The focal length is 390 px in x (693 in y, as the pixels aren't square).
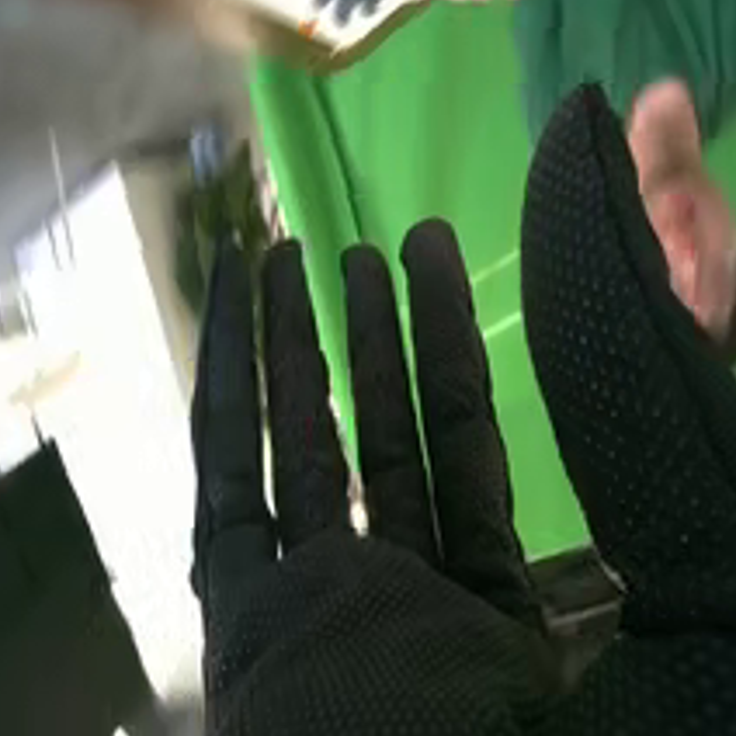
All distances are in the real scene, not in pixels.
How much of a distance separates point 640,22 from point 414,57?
28.69 inches

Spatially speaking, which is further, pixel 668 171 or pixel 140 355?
pixel 140 355

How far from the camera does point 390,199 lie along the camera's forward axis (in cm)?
141.5

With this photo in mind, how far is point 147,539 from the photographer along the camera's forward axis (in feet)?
9.744

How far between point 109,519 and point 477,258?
3.010m

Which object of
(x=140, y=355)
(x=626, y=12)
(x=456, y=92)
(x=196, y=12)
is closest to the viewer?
(x=196, y=12)

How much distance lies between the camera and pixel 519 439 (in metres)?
1.393

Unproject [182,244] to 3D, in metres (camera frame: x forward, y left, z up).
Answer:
(2.940, 1.405, 0.525)

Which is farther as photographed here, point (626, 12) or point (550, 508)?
point (550, 508)

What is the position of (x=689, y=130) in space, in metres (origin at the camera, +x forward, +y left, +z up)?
(0.660, -0.544, 0.227)

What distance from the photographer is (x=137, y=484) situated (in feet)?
9.547

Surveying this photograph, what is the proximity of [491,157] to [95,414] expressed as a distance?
2.950m

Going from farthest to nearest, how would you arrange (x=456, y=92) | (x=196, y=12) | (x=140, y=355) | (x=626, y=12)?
1. (x=140, y=355)
2. (x=456, y=92)
3. (x=626, y=12)
4. (x=196, y=12)

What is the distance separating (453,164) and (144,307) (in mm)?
2315

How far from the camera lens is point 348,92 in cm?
138.5

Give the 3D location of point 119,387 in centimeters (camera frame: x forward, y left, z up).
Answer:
(280.7, 179.6, -7.8)

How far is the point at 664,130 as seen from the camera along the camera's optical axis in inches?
26.03

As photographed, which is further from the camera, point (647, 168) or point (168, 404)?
point (168, 404)

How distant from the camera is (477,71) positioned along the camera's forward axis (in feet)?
4.023

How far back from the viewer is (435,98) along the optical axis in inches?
50.16

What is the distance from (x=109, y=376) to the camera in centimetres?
280.4

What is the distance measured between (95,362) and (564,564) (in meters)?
3.400

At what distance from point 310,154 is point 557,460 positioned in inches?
42.88
